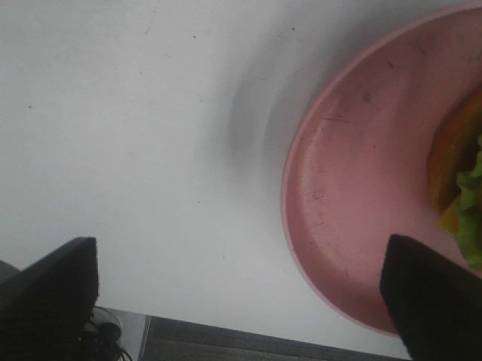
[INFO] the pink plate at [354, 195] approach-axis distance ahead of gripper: 11.9cm
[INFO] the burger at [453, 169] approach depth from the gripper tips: 8.6cm
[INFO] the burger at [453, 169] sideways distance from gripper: right: 11.6cm
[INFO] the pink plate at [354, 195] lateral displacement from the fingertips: right: 7.6cm
